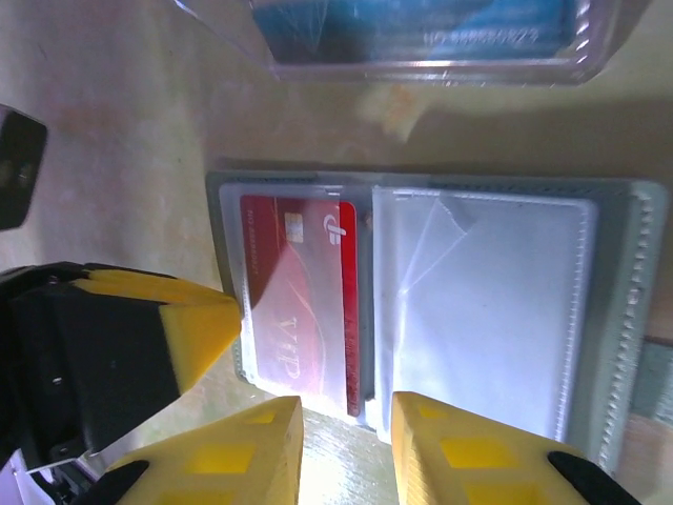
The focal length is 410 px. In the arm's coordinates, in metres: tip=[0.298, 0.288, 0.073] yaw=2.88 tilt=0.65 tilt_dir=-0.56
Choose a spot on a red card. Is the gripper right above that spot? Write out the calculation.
Red card: at (300, 239)
Going straight down, the gripper lands at: (436, 333)
Gap right in the image ≈ -0.052 m
Gap up in the image ≈ 0.025 m
Image right, in the arm's axes = (cos(yaw), sin(yaw)) = (cos(2.88), sin(2.88)) = (-0.966, 0.259)
Image up, in the arm's axes = (-sin(yaw), cos(yaw)) = (-0.259, -0.966)
Move = gap right * image right + gap up * image up = -0.052 * (-0.966, 0.259) + 0.025 * (-0.259, -0.966) = (0.044, -0.038) m
Target = tip + move = (0.298, 0.288) + (0.044, -0.038) = (0.342, 0.250) m
Length of the move = sqrt(0.044^2 + (-0.038)^2) = 0.058 m
Lined up (within 0.02 m)? 0.058 >= 0.02, so no
